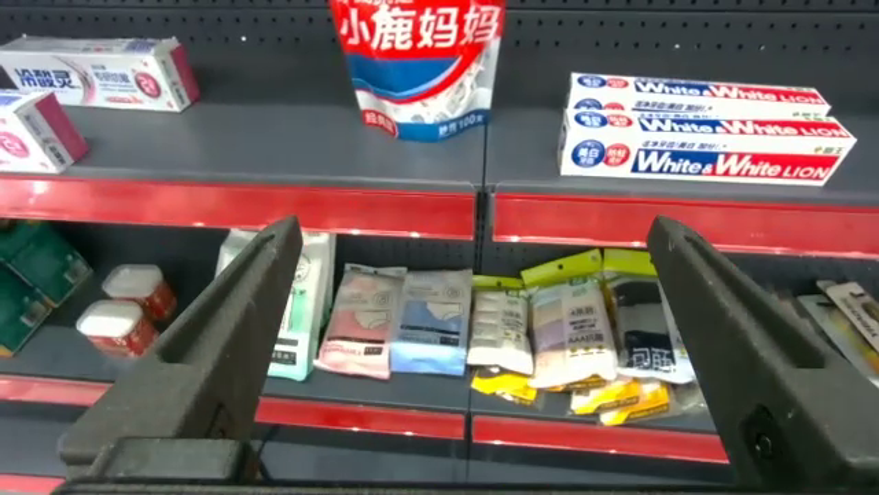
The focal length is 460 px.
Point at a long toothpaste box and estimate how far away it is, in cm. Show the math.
Location: (599, 91)
Edge pixels: (570, 90), (830, 106)
Apparent size = √((830 - 570)² + (106 - 90)²) = 260 px
True size ≈ 20.8 cm
Distance = focal length × true size / apparent size = 460 × 20.8 / 260 = 36.8 cm
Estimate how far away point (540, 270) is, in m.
0.793
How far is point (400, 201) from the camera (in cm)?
36.7
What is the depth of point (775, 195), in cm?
36.0
